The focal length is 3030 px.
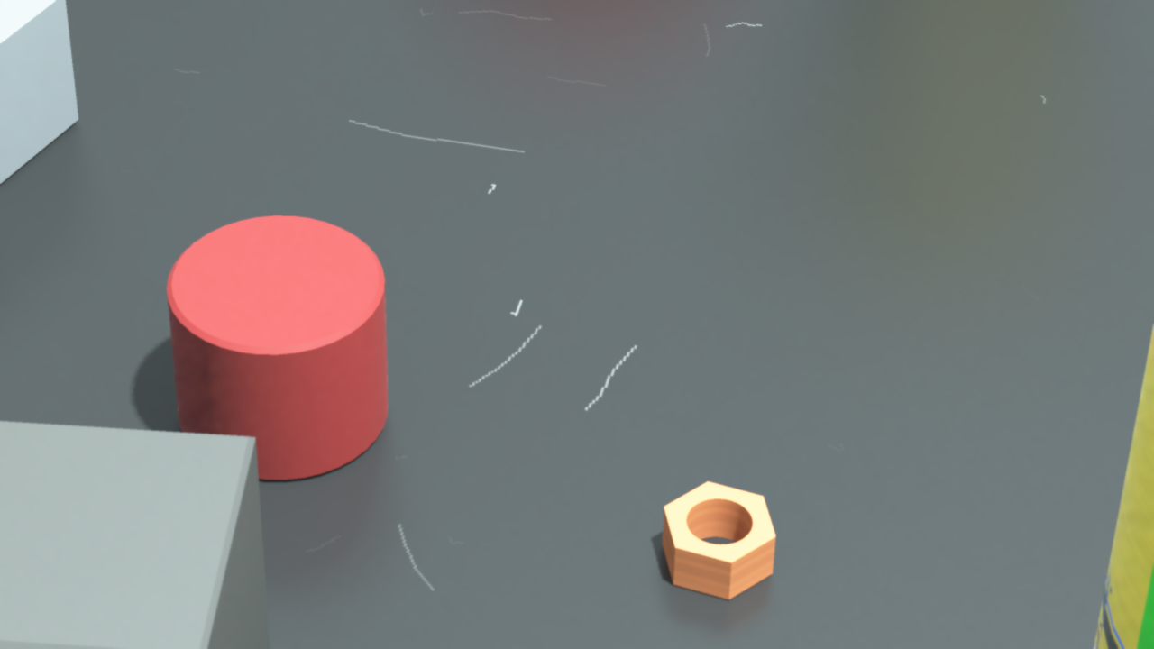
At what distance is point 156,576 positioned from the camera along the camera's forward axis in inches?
15.55

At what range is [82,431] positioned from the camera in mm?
416

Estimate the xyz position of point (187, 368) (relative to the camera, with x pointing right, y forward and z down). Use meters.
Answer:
(-0.063, 0.488, 0.007)

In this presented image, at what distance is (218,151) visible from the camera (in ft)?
1.847

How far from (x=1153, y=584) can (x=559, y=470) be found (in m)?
0.151

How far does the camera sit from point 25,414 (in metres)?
0.507

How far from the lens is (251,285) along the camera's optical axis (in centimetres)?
48.8

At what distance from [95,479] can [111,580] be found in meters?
0.019

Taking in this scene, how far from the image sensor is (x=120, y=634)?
38.7 cm

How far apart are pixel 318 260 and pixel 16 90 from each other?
8.6cm

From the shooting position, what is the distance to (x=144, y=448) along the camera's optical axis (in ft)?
1.358

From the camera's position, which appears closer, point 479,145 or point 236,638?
point 236,638

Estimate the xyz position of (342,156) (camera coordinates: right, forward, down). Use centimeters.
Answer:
(-4.4, 56.3, -3.1)

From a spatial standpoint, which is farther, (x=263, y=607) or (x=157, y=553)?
(x=263, y=607)

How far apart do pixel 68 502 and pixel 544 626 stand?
0.309 feet

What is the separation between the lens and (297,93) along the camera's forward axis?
57.8 centimetres

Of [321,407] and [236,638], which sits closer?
[236,638]

